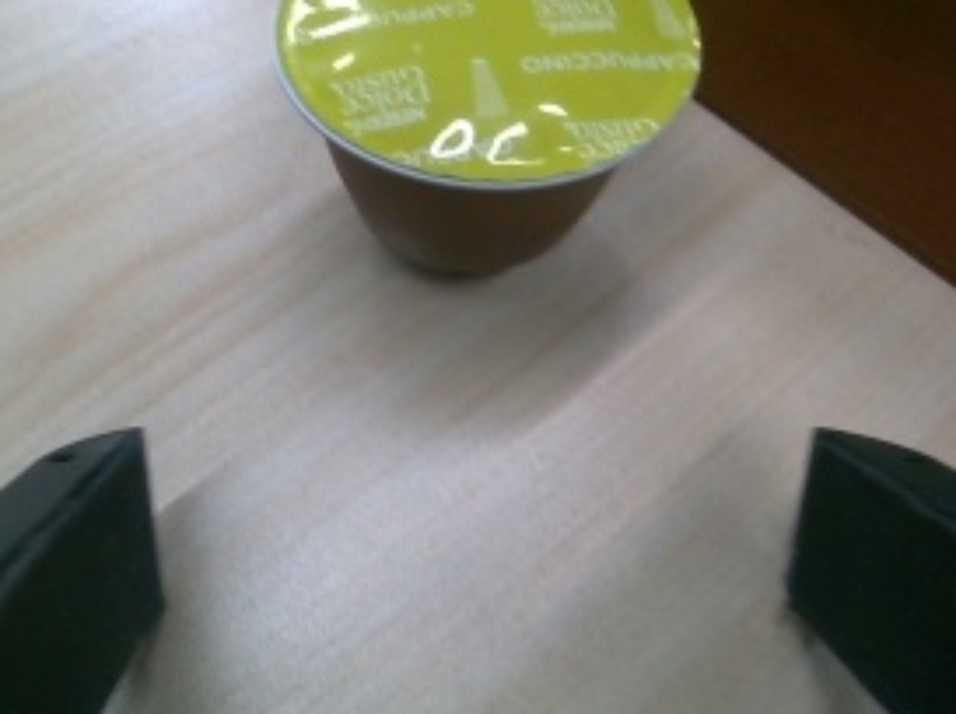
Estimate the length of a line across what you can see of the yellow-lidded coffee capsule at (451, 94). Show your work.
Physical size ~ 4.8 cm
Opposite edges: (292, 94), (691, 94)
Apparent size = 691 - 292 = 399 px
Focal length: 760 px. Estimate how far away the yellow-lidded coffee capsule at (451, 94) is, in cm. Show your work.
Depth = focal length * physical size / apparent size = 760 * 4.8 / 399 = 9.1 cm
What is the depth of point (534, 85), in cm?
9.2
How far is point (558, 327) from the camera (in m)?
0.12
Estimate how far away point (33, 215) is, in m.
0.13
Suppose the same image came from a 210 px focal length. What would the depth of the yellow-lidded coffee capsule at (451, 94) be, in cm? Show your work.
Depth = focal length * physical size / apparent size = 210 * 4.8 / 399 = 2.5 cm
